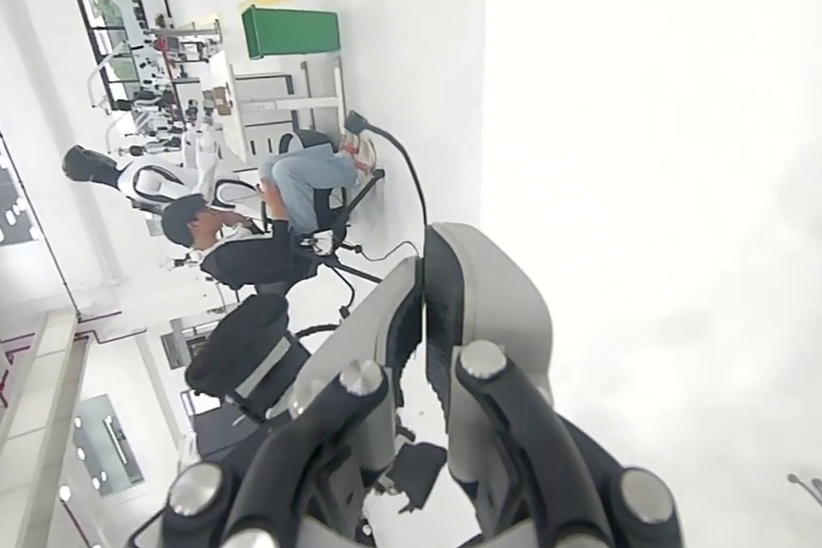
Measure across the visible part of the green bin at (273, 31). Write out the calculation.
Real span ≈ 48.8 cm
Edges: (245, 33), (338, 24)
Span in pixels = sqrt((338 - 245)^2 + (33 - 24)^2) = 93 px
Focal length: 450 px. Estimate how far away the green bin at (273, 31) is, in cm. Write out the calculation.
Depth = focal length * real span / span in pixels = 450 * 48.8 / 93 = 236.1 cm
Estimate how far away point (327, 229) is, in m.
2.317
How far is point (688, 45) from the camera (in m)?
0.289
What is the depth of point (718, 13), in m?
0.271
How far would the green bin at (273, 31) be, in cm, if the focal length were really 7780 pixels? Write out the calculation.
Depth = focal length * real span / span in pixels = 7780 * 48.8 / 93 = 4082.4 cm
